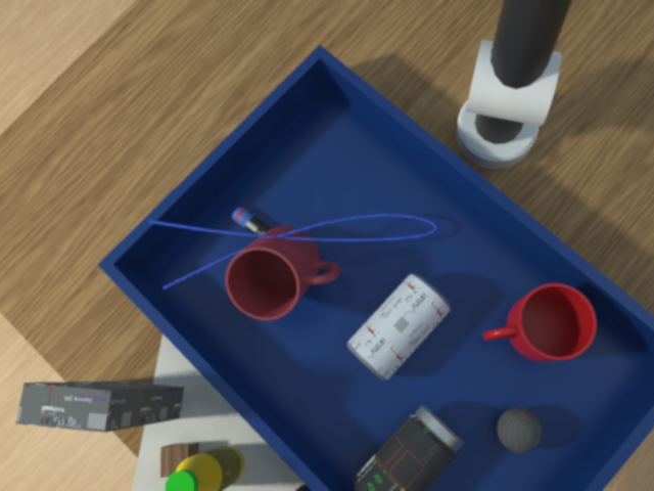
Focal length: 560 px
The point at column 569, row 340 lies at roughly 67.5 centimetres from the camera.
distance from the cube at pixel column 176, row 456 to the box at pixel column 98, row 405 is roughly 16.1 centimetres
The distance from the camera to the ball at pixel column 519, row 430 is 61.9 centimetres.
